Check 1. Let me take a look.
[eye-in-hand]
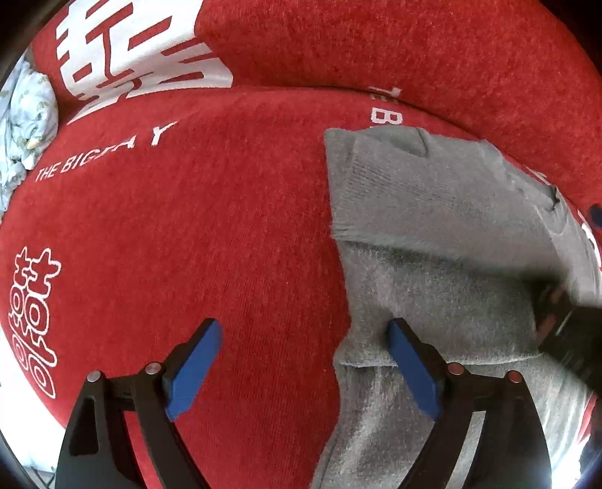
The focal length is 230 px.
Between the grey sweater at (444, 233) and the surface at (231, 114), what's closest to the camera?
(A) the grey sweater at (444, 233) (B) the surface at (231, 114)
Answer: (A) the grey sweater at (444, 233)
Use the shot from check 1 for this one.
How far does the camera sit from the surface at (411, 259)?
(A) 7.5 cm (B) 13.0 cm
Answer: (B) 13.0 cm
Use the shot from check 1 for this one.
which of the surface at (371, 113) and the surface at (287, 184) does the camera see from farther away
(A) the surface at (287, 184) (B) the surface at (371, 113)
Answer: (B) the surface at (371, 113)
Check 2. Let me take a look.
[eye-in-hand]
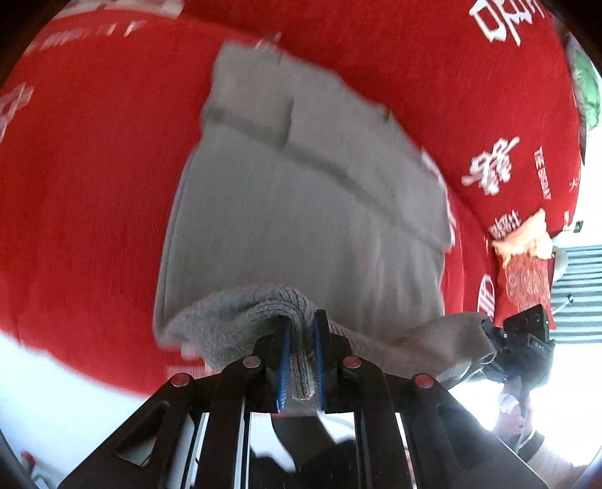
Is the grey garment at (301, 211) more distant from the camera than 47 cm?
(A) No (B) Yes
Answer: (A) No
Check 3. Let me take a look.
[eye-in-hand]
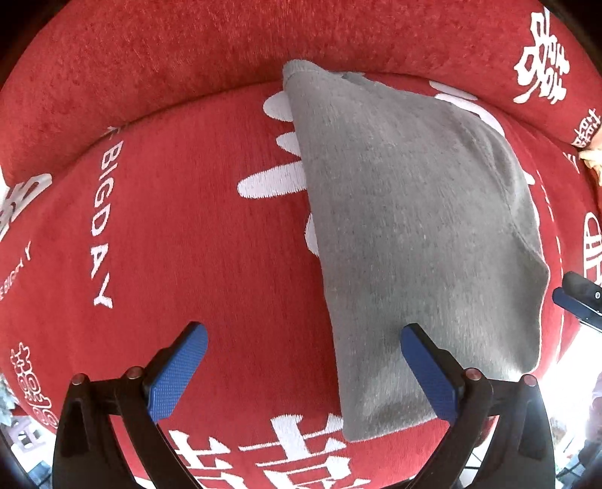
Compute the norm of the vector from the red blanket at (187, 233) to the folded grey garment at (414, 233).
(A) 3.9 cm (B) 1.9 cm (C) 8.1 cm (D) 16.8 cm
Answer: (D) 16.8 cm
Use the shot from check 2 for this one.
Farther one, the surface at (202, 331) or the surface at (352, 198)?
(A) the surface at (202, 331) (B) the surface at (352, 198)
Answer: (B) the surface at (352, 198)
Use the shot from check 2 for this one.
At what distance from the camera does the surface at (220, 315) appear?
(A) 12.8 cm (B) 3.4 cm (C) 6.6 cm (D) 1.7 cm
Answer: (A) 12.8 cm
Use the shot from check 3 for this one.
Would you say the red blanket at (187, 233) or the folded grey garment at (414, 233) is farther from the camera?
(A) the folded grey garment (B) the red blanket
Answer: (B) the red blanket
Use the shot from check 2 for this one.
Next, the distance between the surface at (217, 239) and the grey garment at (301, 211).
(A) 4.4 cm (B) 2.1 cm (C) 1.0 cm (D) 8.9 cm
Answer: (D) 8.9 cm
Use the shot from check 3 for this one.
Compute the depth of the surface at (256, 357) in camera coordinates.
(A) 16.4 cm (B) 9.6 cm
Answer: (A) 16.4 cm
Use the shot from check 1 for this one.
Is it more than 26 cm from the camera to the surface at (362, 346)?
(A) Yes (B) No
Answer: (B) No
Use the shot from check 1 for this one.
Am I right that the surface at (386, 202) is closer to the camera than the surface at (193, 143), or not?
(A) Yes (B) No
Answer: (A) Yes
